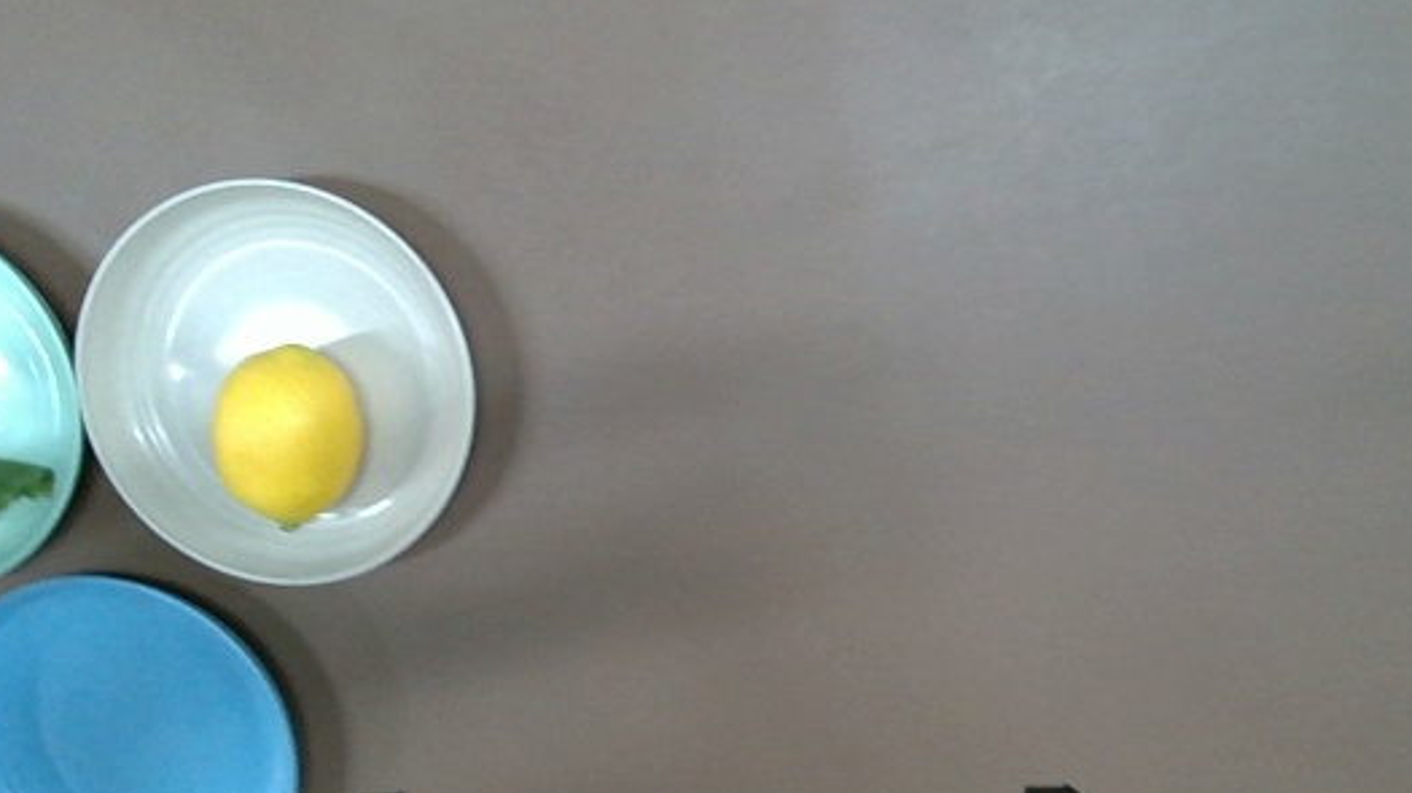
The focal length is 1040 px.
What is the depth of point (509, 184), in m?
0.499
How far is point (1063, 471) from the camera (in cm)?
50.4
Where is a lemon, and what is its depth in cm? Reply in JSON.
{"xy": [289, 423], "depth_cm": 46.4}
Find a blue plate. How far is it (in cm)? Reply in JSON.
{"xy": [111, 732], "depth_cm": 54.5}
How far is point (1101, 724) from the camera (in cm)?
52.0
